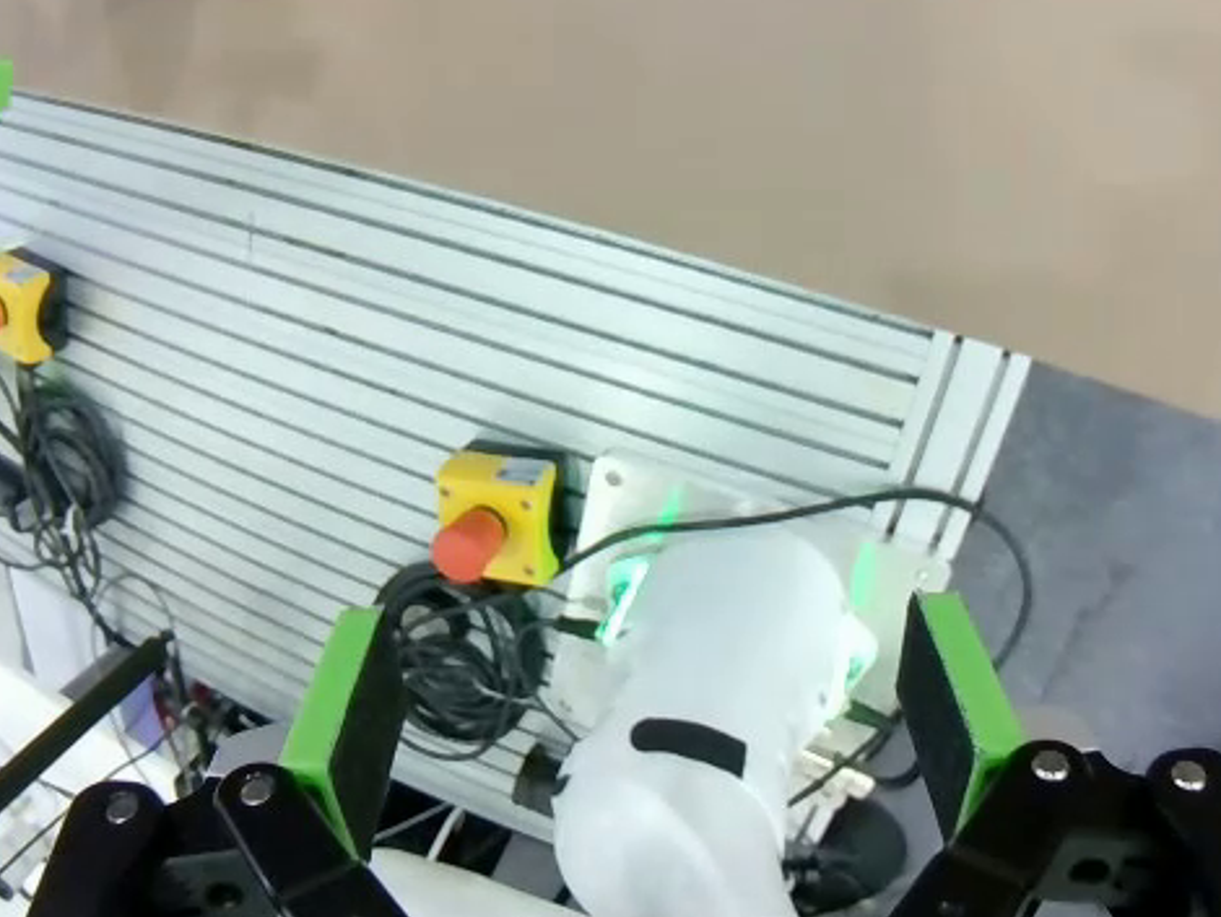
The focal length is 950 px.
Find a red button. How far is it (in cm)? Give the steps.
Position in the image: (466, 544)
Endpoints: (447, 574), (488, 511)
Span in pixels = √((488 - 447)² + (574 - 511)²) = 75 px
Real span ≈ 4.8 cm
Distance from the camera = focal length · real span / span in pixels = 950 · 4.8 / 75 = 60.8 cm
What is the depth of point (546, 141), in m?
0.419
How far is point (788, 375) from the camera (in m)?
0.570
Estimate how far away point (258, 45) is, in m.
0.444
